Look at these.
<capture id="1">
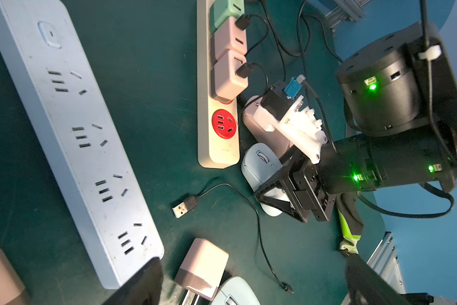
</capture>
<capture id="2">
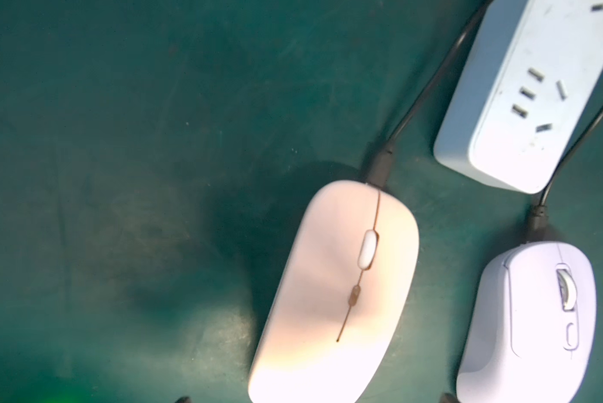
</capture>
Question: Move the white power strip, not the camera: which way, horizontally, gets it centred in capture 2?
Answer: Left.

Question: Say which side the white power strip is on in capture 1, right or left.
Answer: Left.

